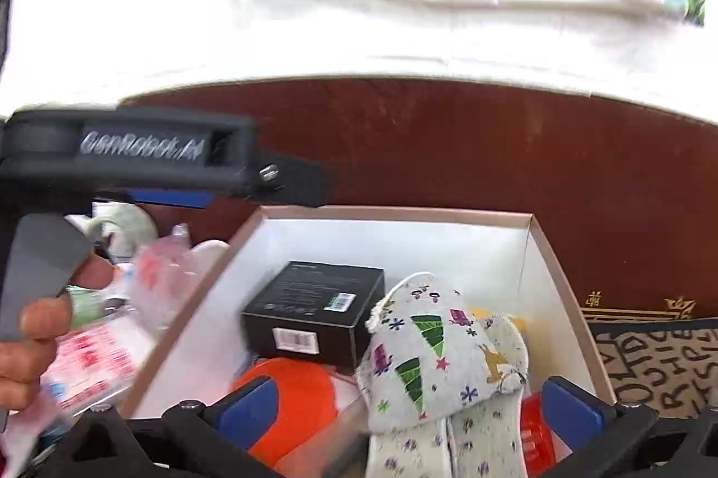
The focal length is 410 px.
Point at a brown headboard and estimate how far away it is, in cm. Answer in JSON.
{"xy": [566, 187], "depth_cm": 37.4}
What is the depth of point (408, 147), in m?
0.361
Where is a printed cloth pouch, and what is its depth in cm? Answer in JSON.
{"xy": [439, 358], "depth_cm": 27.9}
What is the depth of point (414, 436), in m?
0.273
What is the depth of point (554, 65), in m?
0.338
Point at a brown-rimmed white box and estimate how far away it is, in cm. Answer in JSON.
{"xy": [560, 286], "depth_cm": 30.1}
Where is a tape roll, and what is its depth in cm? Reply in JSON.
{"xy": [124, 221], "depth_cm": 37.7}
